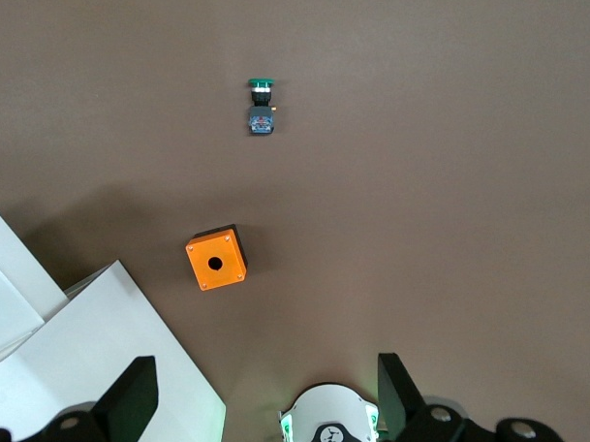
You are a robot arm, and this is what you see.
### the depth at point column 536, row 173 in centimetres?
Maybe 60.8 centimeters.

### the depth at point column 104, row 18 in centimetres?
Maybe 53.7 centimeters.

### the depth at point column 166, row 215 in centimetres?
Maybe 61.8 centimeters.

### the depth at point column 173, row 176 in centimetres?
Maybe 60.1 centimeters.

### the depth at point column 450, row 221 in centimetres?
Maybe 62.9 centimeters.

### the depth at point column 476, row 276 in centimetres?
Maybe 65.7 centimeters.

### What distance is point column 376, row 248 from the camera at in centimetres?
It's roughly 64.0 centimeters from the lens.

